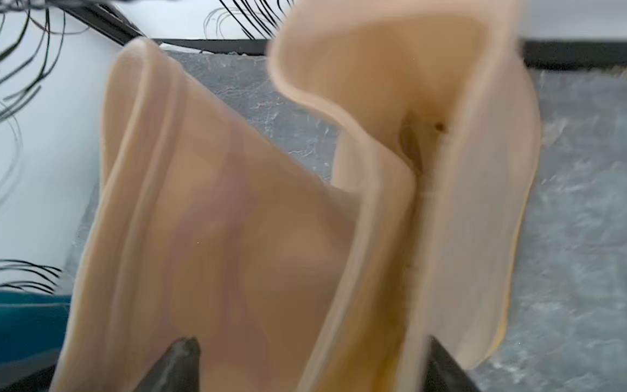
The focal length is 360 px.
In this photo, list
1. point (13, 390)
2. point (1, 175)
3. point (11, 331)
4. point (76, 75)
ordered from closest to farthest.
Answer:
point (13, 390) → point (11, 331) → point (1, 175) → point (76, 75)

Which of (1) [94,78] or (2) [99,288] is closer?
(2) [99,288]

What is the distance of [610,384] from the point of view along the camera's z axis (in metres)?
0.261

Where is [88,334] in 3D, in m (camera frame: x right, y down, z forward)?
(-0.071, 0.040, 0.119)

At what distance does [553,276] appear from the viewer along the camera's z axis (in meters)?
0.284

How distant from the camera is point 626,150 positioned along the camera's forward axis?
27.3 cm

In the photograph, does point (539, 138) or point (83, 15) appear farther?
point (83, 15)

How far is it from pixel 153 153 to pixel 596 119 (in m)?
0.321

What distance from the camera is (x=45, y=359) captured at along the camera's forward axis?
0.124m

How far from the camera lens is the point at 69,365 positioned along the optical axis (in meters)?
0.116

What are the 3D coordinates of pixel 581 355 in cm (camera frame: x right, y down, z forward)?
(18.4, 10.0, 27.1)

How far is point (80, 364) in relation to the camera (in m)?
0.119

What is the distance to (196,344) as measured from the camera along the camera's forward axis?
96 mm

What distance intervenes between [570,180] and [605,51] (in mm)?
113

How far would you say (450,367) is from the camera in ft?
0.277

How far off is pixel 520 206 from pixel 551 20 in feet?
0.514

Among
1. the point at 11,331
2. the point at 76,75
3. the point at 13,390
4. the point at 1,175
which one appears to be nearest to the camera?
the point at 13,390

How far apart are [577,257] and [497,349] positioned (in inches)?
3.41

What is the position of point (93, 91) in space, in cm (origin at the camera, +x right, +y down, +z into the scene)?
(-39.2, -17.4, 61.9)

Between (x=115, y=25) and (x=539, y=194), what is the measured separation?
666 mm

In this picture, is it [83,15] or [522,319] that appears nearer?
[522,319]

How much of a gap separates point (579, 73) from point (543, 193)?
9.8cm

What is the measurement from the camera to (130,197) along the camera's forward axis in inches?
4.83
